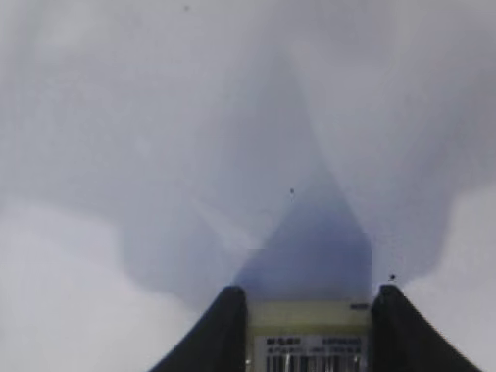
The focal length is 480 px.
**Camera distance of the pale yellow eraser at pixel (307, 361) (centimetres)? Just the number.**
11.3

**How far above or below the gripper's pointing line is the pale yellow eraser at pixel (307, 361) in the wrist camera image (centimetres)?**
down: 0.8

